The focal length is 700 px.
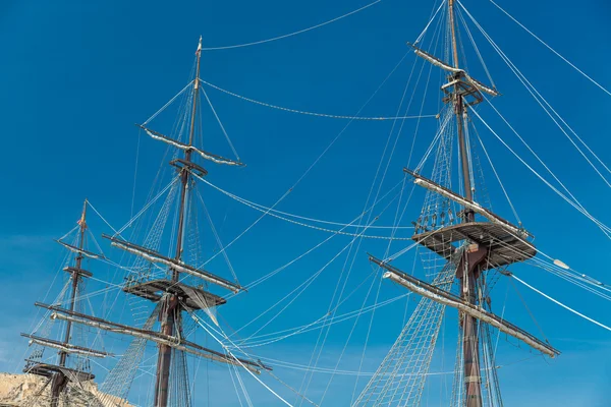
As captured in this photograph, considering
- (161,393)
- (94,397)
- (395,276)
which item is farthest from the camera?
(94,397)

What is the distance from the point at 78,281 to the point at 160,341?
30117mm

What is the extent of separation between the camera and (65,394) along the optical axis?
7219 centimetres

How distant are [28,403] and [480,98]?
58.8m

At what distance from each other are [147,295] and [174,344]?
4.53m

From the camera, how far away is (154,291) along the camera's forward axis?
50188 millimetres

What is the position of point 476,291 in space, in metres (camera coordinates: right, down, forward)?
(8.58, 4.43, 35.25)

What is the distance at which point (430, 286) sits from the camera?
1308 inches

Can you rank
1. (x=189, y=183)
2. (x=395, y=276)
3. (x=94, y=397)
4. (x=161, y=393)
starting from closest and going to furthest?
(x=395, y=276), (x=161, y=393), (x=189, y=183), (x=94, y=397)

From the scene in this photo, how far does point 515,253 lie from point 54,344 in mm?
50395

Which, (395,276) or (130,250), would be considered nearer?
(395,276)

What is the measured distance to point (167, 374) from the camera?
154ft

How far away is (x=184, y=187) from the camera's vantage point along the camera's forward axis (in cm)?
5450

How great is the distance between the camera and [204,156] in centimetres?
5616

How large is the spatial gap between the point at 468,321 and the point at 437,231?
4.63 meters

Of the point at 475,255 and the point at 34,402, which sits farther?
the point at 34,402

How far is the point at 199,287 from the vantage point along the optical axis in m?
50.2

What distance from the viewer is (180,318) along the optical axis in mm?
49844

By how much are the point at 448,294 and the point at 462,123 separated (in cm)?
1087

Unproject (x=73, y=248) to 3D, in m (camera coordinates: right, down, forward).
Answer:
(-24.09, 4.71, 72.88)

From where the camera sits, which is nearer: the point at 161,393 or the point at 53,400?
the point at 161,393

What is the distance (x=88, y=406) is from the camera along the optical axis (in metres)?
70.3

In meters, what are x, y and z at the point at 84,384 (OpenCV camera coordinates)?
(-24.02, 19.60, 76.00)
